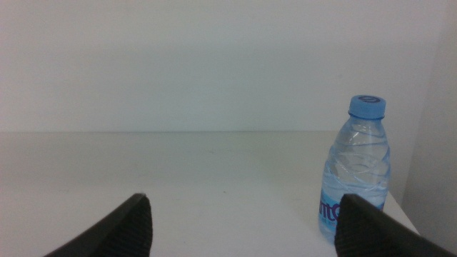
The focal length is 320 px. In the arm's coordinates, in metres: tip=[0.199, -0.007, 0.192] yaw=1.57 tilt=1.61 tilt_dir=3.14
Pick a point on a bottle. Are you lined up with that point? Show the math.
Bottle: pixel (358, 163)
Going straight down, the gripper lands: below the picture
Error right in the picture ≈ 0.116 m
Error up in the picture ≈ 0.186 m
Picture right, in the arm's axes = (cos(yaw), sin(yaw)) = (cos(1.57), sin(1.57)) = (0.001, 1.000)
Picture up, in the arm's axes = (-sin(yaw), cos(yaw)) = (-1.000, 0.001)
Move = error right * picture right + error up * picture up = 0.116 * (0.001, 1.000) + 0.186 * (-1.000, 0.001) = (-0.186, 0.116) m
Goal = tip + move = (0.199, -0.007) + (-0.186, 0.116) = (0.013, 0.109) m
Length of the move = sqrt((-0.186)^2 + 0.116^2) = 0.219 m
Lined up (within 0.02 m)? 0.219 >= 0.02, so no
